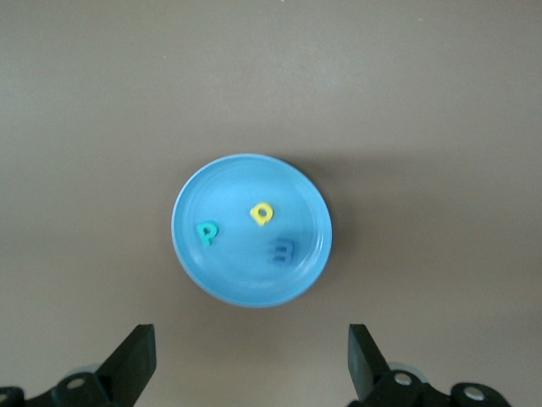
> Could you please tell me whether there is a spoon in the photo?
No, there isn't.
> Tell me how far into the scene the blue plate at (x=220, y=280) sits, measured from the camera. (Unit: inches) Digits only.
17.2
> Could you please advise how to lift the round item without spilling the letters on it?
Keep it level and lift slowly.
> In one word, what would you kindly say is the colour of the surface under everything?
Beige
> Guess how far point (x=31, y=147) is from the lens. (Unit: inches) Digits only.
16.5
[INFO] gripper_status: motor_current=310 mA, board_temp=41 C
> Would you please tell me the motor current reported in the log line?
310 mA
